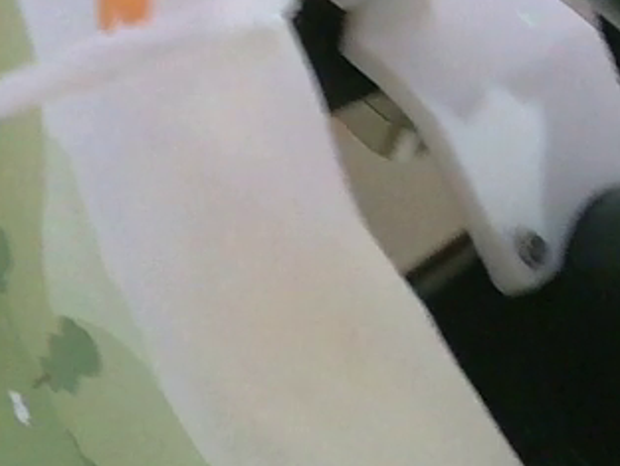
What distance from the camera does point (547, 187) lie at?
13.4 cm

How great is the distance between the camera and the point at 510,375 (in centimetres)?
12.7

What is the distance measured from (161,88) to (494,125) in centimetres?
5.9

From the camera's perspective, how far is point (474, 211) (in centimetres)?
12.8

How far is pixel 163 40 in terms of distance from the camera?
0.328ft

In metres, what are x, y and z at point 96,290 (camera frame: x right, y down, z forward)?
(-0.035, 0.009, 0.132)

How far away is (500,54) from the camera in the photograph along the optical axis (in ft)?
0.455

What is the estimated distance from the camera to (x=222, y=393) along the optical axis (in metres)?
0.111

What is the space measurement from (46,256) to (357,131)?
63mm

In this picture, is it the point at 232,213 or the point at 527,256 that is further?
the point at 527,256

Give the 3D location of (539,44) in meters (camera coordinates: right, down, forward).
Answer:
(0.044, -0.036, 0.144)

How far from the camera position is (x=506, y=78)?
0.137 m

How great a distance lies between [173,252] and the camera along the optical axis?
0.362 ft

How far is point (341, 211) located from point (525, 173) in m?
0.053

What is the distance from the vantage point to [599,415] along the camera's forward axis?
12.3 cm

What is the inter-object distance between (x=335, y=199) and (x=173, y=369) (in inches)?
1.70

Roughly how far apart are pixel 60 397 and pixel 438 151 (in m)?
0.093

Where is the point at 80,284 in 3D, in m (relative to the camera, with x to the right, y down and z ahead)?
(-0.040, 0.009, 0.137)

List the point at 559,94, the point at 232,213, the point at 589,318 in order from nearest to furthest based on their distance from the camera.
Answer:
the point at 232,213 → the point at 589,318 → the point at 559,94

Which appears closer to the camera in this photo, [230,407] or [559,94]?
[230,407]

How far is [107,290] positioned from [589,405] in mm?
79

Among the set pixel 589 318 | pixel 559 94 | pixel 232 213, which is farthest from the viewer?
pixel 559 94
